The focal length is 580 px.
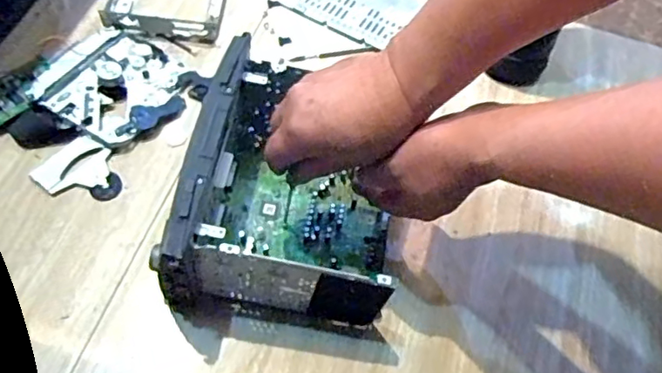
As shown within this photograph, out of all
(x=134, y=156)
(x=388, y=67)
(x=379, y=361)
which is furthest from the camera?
(x=134, y=156)

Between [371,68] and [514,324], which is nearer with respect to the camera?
[371,68]

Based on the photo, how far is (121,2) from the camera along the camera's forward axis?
67.6 centimetres

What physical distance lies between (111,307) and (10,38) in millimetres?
338

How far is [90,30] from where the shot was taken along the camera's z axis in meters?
0.643

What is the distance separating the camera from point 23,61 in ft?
2.034

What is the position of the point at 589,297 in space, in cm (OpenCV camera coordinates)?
(24.3, 10.4, 54.4)

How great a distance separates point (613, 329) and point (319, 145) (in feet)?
1.121

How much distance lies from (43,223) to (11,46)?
228 millimetres

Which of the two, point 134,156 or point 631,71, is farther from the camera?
point 631,71

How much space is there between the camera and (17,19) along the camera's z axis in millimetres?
648

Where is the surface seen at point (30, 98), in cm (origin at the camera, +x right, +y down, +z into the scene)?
(-30.0, -8.8, 57.9)

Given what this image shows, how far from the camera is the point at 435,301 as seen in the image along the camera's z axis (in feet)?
1.739

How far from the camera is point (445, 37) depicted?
34.3 centimetres

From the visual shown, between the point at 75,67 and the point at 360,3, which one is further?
the point at 360,3

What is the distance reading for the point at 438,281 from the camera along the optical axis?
54.0 centimetres

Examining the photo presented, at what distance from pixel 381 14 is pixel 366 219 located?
0.277 metres

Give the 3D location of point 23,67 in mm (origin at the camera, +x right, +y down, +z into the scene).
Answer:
(-327, -126, 614)

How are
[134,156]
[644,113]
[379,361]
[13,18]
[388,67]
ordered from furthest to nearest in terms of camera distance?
[13,18] > [134,156] > [379,361] > [388,67] > [644,113]

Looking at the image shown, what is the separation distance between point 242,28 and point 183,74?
0.099 metres

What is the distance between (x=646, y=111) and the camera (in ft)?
0.869

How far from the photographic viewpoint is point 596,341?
52.4 centimetres

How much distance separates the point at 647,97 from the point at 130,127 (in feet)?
1.526
